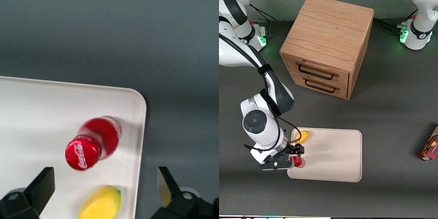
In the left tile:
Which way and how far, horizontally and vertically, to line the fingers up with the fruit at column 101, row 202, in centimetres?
1.4 centimetres to the left and 11.0 centimetres down.
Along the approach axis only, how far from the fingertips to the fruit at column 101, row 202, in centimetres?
11.1 centimetres.
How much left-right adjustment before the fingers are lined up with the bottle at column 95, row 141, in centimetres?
0.8 centimetres to the left.
